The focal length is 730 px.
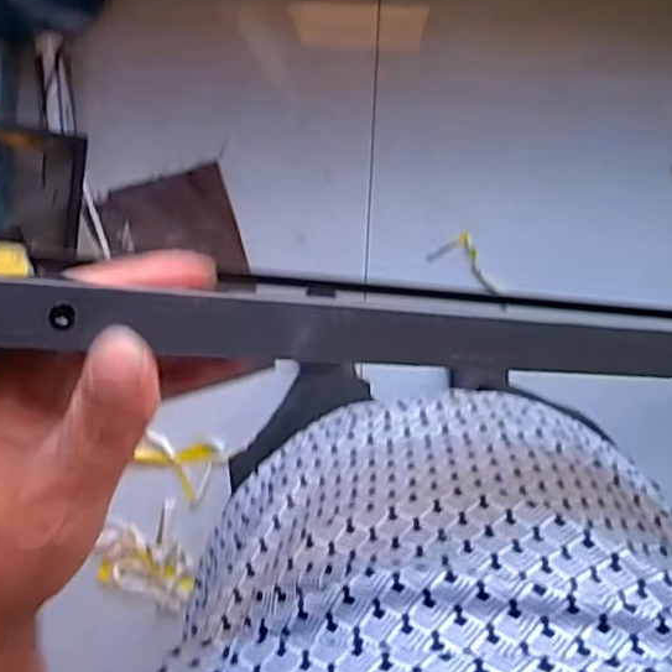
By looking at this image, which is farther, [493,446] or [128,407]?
[493,446]

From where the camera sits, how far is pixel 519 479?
1.297 feet

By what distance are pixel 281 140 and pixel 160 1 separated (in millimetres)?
363

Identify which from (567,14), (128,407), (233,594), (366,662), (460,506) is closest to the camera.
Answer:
(128,407)

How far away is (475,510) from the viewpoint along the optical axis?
367 mm

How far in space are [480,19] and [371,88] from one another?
24.3 centimetres

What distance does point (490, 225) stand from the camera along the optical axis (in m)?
1.406

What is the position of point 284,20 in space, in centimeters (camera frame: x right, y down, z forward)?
(-10.0, -60.9, 132.2)

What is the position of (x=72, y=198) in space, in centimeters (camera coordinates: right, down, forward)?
(-51.5, -26.7, 136.3)

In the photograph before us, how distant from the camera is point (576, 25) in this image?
4.218ft

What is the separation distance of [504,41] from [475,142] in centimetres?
19.8

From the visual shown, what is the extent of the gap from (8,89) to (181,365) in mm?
629

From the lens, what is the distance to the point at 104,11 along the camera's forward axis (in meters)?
1.310

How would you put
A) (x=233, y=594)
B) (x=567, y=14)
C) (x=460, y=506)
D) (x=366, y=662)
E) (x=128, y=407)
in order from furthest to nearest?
(x=567, y=14)
(x=233, y=594)
(x=460, y=506)
(x=366, y=662)
(x=128, y=407)

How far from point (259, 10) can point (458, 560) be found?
1.235 meters

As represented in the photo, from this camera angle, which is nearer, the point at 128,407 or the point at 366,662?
the point at 128,407

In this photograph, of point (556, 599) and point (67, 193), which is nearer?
point (556, 599)

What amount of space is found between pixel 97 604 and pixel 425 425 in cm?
119.2

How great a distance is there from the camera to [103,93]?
1.334 metres

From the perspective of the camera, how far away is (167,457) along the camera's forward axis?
142.7cm

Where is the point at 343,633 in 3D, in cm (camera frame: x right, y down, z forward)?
(0.2, 12.2, 33.5)

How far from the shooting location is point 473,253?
1387 millimetres

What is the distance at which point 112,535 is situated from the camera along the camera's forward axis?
1470 mm
